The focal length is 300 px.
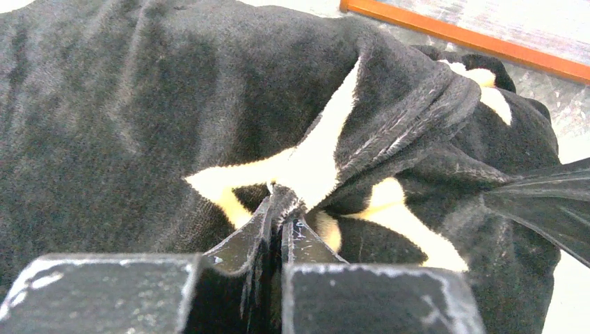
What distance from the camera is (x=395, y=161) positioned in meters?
0.145

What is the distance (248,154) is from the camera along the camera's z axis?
0.472 feet

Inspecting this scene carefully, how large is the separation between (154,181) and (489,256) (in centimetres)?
16.7

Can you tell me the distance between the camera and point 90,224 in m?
0.129

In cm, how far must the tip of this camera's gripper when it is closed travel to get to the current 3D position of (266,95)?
5.5

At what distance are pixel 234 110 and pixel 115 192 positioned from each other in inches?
2.56

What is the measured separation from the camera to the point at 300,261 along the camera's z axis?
0.075 metres

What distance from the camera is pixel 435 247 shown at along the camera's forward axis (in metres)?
0.147

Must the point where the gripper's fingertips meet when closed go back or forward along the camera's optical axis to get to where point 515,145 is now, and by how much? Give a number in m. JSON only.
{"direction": "forward", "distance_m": 0.033}

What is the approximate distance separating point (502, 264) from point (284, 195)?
11.9 cm

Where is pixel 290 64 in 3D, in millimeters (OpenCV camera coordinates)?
(-2, -54, 154)

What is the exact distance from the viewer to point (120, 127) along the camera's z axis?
141 millimetres

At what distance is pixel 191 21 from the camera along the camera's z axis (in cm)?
16.2

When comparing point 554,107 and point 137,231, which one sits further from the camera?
point 554,107

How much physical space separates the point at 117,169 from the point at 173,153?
0.025m

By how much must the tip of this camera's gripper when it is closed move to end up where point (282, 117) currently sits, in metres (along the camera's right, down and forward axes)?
(0.000, -0.043, 0.002)

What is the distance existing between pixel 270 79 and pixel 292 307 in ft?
0.444

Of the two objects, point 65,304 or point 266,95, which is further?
point 266,95

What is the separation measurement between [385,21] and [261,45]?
32.1 cm

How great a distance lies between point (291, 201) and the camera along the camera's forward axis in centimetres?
11.9

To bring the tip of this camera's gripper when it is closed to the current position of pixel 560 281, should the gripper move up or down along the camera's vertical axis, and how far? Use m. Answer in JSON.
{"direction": "down", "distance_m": 0.112}

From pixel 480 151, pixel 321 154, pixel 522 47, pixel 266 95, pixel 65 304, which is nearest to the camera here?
pixel 65 304

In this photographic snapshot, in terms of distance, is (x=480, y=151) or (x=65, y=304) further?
(x=480, y=151)

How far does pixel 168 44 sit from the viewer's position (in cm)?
15.5

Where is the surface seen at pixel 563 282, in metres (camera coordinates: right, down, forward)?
(0.311, 0.130, 0.342)

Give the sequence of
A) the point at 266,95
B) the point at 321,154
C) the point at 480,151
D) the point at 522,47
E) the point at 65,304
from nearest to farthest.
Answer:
the point at 65,304, the point at 321,154, the point at 266,95, the point at 480,151, the point at 522,47

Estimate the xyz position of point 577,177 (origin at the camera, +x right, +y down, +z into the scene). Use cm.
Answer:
(12.4, 0.4, 13.0)
